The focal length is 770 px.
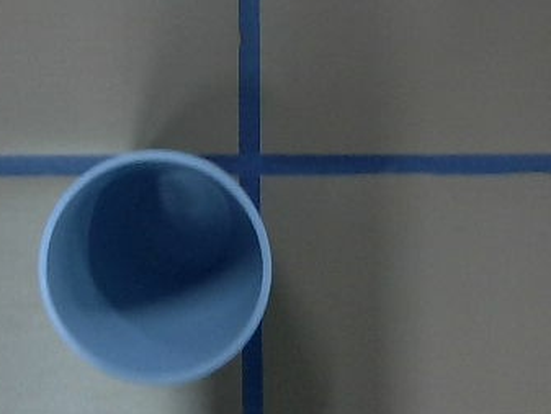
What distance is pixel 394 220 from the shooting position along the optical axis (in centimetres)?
38.5

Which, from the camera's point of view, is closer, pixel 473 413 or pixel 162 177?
pixel 162 177

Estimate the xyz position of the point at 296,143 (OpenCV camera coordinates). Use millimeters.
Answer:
(10, -32, 378)

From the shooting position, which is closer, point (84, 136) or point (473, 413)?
point (84, 136)

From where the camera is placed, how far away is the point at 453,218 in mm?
386

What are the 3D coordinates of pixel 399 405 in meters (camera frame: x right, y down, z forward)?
(0.064, 0.101, 0.399)

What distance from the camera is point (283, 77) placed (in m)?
0.373

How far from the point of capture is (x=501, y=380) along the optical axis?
1.309ft

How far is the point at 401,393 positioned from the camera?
39.8 centimetres

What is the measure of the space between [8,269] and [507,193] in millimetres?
252

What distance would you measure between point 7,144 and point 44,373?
0.117 meters

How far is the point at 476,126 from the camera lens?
1.247 feet

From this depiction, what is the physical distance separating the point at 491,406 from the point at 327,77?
0.618 feet

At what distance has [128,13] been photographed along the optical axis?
365 millimetres

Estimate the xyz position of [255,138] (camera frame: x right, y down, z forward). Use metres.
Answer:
(-0.010, -0.034, 0.377)

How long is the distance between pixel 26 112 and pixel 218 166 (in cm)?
9.7

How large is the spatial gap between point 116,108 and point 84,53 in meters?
0.031

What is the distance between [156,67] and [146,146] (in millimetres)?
39

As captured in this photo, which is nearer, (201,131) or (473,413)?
(201,131)

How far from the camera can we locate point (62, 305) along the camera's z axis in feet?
0.921

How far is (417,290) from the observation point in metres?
0.391
